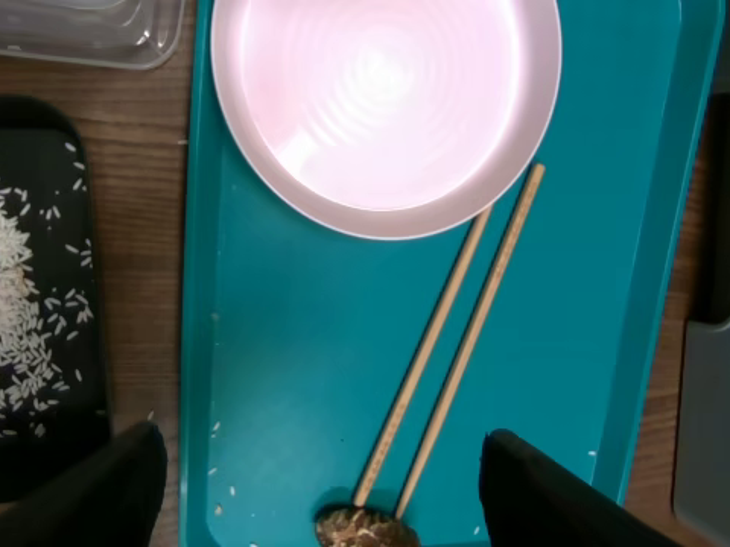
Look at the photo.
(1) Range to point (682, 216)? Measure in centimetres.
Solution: 34.6
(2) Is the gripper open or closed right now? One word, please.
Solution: Open
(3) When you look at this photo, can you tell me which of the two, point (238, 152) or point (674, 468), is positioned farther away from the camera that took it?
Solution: point (674, 468)
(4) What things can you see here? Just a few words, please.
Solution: Pale bowl, two wooden sticks, teal tray, white grains, black tray, clear plastic container
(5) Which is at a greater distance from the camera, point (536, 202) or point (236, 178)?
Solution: point (536, 202)
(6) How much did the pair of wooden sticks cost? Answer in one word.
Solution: Unknown
